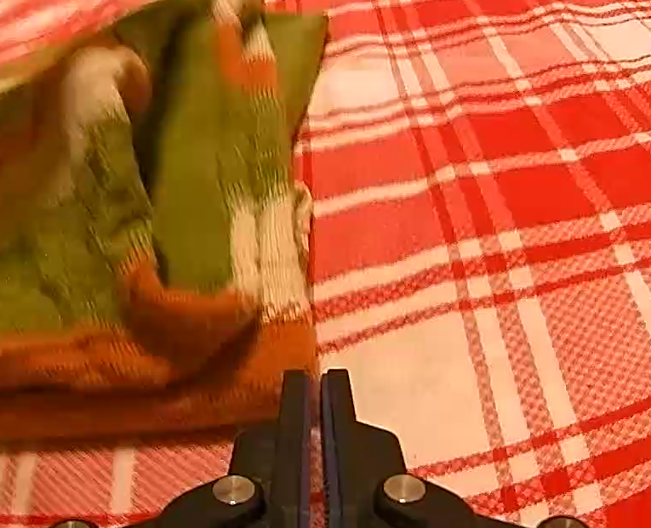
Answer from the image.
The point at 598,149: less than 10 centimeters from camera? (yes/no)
no
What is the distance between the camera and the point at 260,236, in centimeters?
15.7 centimeters
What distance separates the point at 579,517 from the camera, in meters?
0.106 meters
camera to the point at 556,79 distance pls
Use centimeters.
22.2 centimeters
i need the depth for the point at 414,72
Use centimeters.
24.4 centimeters
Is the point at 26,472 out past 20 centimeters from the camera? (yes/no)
no
